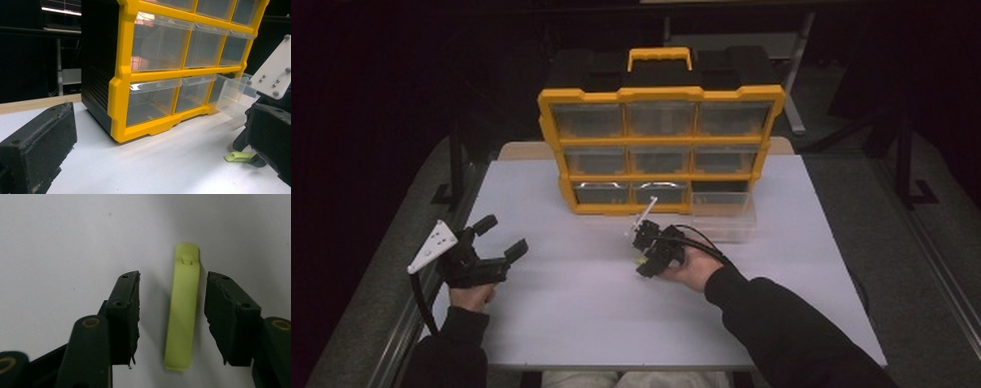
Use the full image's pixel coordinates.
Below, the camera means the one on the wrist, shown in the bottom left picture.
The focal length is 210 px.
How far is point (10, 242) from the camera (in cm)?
12.5
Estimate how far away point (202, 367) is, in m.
0.114
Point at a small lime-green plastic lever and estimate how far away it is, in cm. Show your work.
Position in the image: (182, 311)
Opposite edges: (176, 369), (189, 243)
Size in pixels = sqrt((189 - 176)**2 + (369 - 243)**2) = 127 px
Actual size ~ 6.8 cm
Depth = focal length * actual size / size in pixels = 210 * 6.8 / 127 = 11.2 cm
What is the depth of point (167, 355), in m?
0.106
